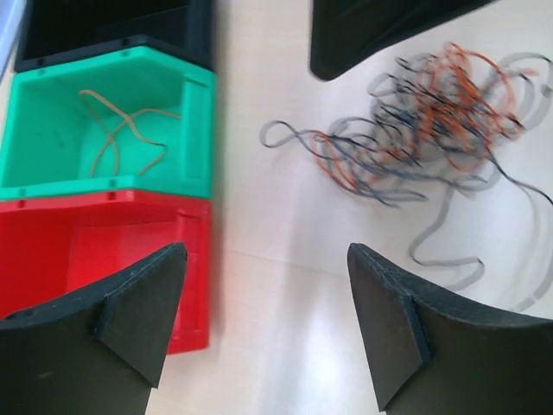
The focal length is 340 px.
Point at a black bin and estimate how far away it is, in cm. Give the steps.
Location: (62, 30)
Edges: (22, 35), (212, 35)
Apparent span = 212 - 22 = 190 px
Real span ~ 17.8 cm
Distance from the camera = focal length * real span / apparent span = 340 * 17.8 / 190 = 31.9 cm
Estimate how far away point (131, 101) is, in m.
0.336
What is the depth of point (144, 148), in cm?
34.5
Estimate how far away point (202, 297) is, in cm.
26.8
